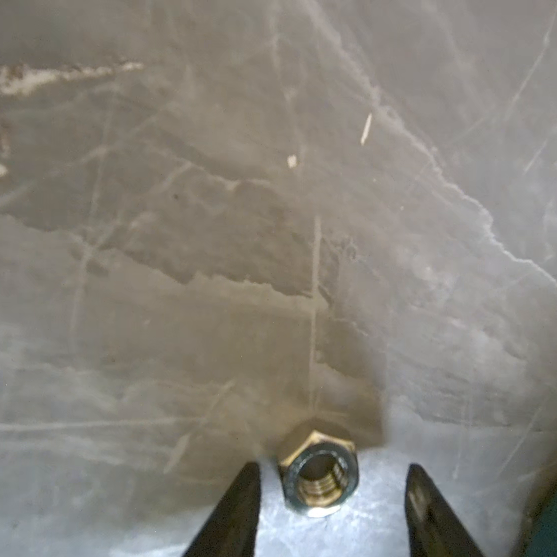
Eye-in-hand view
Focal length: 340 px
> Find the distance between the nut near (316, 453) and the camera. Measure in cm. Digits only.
9.7
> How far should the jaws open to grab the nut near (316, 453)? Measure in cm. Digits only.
2.3
